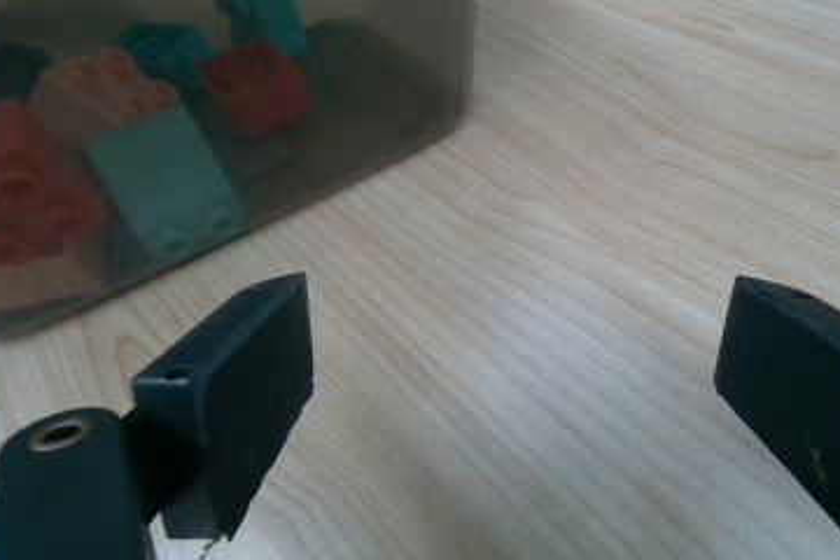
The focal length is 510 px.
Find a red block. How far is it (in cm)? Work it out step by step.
Location: (253, 78)
Edges: (238, 48), (273, 127)
Size in the image = √((273 − 238)² + (127 − 48)²) = 86 px
Real size ≈ 2.4 cm
Depth = focal length × real size ÷ size in the image = 510 × 2.4 ÷ 86 = 14.2 cm
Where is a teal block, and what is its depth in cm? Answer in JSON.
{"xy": [152, 159], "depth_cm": 14.3}
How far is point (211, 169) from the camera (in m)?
0.154
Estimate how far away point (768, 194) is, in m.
0.177
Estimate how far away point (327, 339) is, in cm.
14.9
